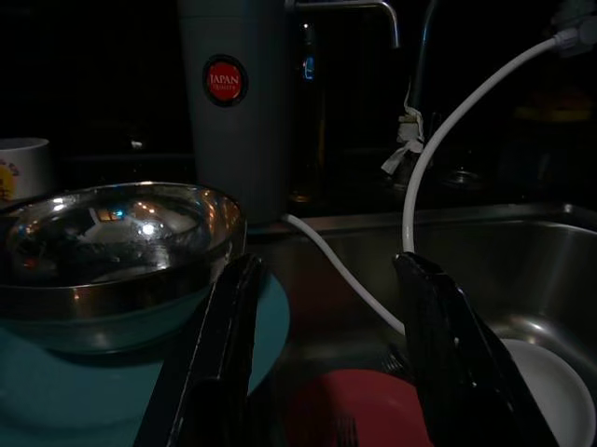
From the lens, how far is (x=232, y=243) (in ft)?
0.692

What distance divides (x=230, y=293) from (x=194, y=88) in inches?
13.50

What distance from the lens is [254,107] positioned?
1.232ft

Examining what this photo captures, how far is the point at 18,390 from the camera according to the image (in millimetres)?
201

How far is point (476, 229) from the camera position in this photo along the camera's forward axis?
0.528 m

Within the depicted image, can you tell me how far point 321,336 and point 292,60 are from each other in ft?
1.136

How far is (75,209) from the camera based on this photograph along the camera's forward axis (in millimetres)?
281

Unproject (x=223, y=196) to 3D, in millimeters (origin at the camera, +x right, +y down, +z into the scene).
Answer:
(-59, -19, 280)

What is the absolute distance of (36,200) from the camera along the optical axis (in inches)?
10.65

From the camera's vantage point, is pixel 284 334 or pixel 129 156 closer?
pixel 284 334

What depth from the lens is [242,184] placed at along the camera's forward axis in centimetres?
40.6

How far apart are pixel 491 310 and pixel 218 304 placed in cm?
58.9

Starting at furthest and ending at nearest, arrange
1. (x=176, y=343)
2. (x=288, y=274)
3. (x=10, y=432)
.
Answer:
(x=288, y=274), (x=10, y=432), (x=176, y=343)

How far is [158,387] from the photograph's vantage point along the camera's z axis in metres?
0.064

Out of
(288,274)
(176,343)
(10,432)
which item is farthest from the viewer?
(288,274)

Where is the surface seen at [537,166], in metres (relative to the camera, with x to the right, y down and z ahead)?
(0.359, -0.084, 0.573)

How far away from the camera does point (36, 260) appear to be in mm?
245

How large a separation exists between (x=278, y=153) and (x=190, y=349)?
0.358 meters

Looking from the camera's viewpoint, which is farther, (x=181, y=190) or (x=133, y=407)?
(x=181, y=190)

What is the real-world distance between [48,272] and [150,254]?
6.5cm

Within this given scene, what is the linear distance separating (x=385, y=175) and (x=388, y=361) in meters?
0.268

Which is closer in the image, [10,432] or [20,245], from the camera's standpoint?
[10,432]

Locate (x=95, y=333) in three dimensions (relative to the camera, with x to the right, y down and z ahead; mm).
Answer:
(-103, 56, 186)
